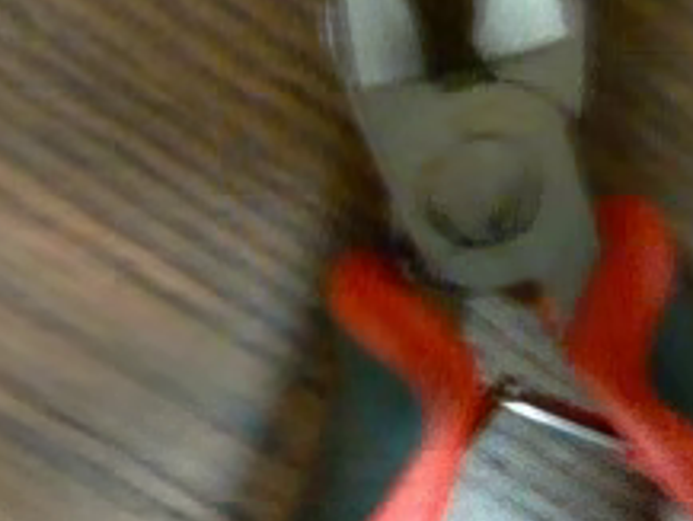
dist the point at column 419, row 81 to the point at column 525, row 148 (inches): 0.4
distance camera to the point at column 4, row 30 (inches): 3.0
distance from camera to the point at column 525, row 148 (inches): 3.0
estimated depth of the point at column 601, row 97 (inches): 3.3
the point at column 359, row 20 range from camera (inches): 3.0
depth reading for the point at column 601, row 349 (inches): 3.2
